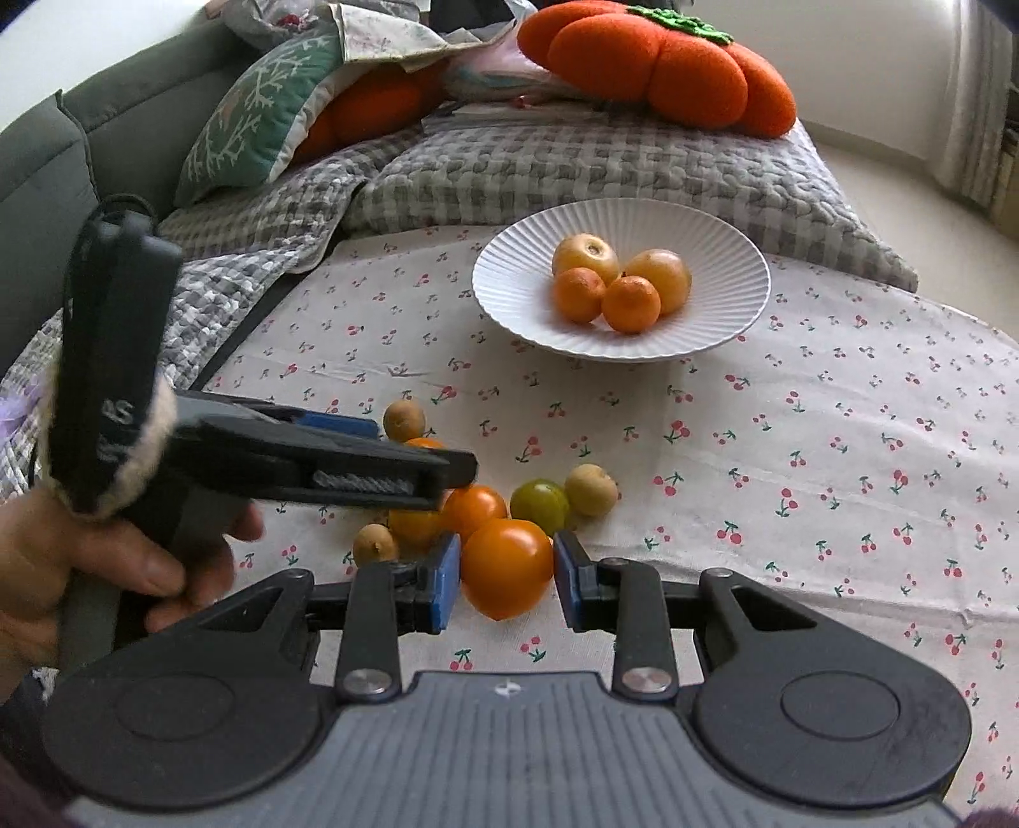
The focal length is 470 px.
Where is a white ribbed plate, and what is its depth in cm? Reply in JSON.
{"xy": [730, 271], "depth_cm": 30.6}
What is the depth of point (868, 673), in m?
0.05
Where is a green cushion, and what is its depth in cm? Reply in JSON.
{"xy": [260, 121], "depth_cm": 46.1}
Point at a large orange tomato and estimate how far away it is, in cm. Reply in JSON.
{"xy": [507, 558], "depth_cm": 13.2}
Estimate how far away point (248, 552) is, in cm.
26.3
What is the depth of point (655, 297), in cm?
28.0
